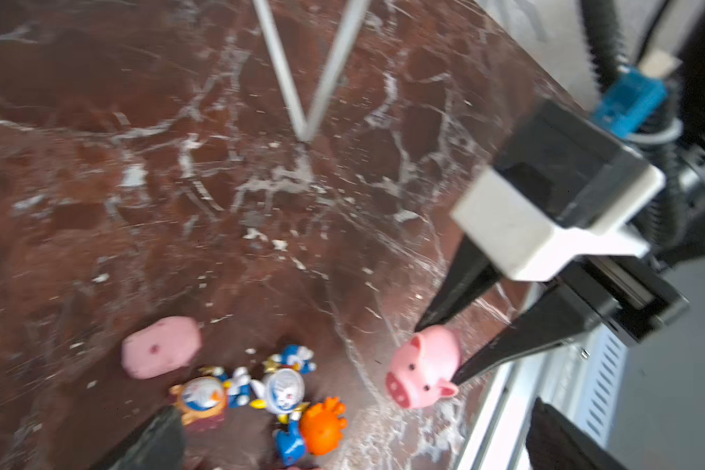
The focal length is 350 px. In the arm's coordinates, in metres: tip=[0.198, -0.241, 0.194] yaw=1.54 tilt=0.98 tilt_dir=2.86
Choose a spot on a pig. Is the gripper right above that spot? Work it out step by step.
Pig: pixel (424, 367)
Spot straight below the gripper: (262, 420)
Error right in the image ≈ 0.059 m
Error up in the image ≈ 0.022 m
Image right, in the arm's axes = (cos(yaw), sin(yaw)) = (cos(1.54), sin(1.54)) = (0.031, 1.000)
Image up, in the arm's axes = (-sin(yaw), cos(yaw)) = (-1.000, 0.031)
Move = error right × image right + error up × image up = 0.059 × (0.031, 1.000) + 0.022 × (-1.000, 0.031) = (-0.020, 0.060) m
Target = tip + move = (0.198, -0.241) + (-0.020, 0.060) = (0.178, -0.181) m
Distance to move = √((-0.020)² + 0.060²) = 0.063 m
Lined up (within 0.02 m)? 0.063 ≥ 0.02, so no
